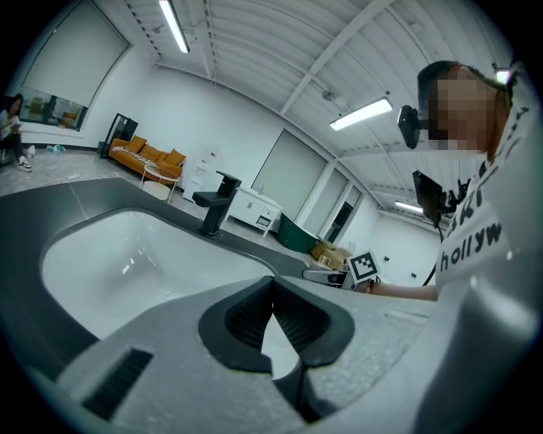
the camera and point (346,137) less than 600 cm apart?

yes

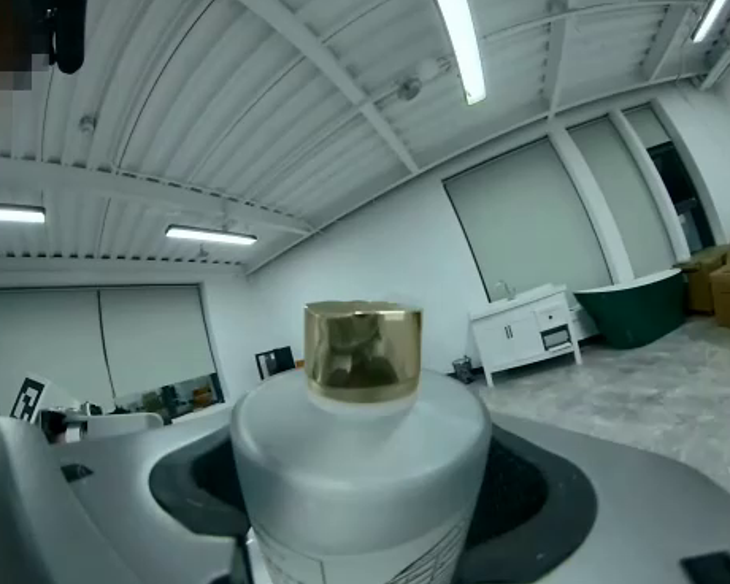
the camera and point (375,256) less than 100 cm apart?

no

